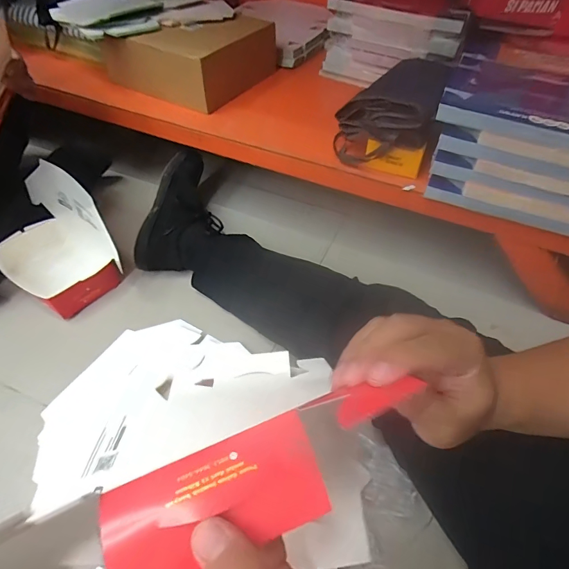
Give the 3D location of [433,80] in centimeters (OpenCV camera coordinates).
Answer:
(26.3, -35.7, 65.3)

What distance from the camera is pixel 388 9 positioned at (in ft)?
2.420

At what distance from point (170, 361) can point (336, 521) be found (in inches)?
13.85

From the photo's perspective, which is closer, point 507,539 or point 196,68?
point 507,539

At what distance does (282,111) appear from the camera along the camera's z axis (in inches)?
29.27

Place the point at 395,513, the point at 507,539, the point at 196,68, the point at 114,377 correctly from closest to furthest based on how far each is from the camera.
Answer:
the point at 507,539, the point at 395,513, the point at 114,377, the point at 196,68

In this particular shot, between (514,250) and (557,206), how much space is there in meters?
0.108

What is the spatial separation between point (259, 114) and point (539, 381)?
2.098ft

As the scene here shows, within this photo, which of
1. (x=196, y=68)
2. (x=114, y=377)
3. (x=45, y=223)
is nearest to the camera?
(x=114, y=377)

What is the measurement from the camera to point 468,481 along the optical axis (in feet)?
1.274

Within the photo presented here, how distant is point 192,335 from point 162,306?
9.0 centimetres

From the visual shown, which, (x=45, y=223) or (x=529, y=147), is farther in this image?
(x=45, y=223)

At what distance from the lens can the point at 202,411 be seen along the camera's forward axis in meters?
0.511

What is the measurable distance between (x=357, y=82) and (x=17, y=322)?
82.0 centimetres

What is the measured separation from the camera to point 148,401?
53.9cm

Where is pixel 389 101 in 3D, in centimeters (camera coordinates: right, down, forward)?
(15.8, -27.3, 56.2)

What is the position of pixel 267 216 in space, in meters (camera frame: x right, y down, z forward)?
(-0.035, -0.150, 0.852)

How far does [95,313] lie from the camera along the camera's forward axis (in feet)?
2.251

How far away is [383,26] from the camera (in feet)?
2.461

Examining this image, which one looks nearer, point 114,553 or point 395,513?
point 114,553

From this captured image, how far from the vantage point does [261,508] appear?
202mm

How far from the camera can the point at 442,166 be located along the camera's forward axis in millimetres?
559

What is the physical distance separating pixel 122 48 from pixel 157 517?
82.8 centimetres
